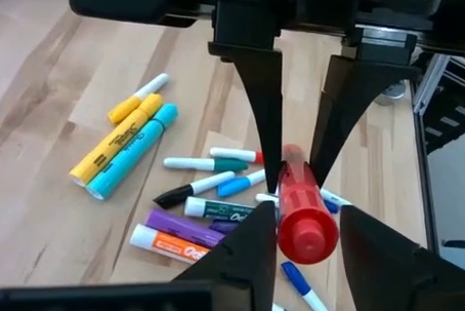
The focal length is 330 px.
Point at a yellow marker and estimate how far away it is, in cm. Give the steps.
Pixel: (98, 157)
Edge pixels: (74, 181), (160, 96)
Apparent span = sqrt((160 - 74)**2 + (181 - 96)**2) = 121 px
True span ~ 11.9 cm
Depth = focal length * true span / apparent span = 330 * 11.9 / 121 = 32.5 cm
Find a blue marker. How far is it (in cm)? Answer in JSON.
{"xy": [108, 179], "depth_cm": 29.3}
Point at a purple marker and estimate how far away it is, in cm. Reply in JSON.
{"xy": [171, 224], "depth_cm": 30.1}
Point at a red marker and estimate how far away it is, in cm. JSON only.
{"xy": [307, 230], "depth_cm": 9.5}
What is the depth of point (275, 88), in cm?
14.2
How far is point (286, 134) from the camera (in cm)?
42.4
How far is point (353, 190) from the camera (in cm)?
43.0
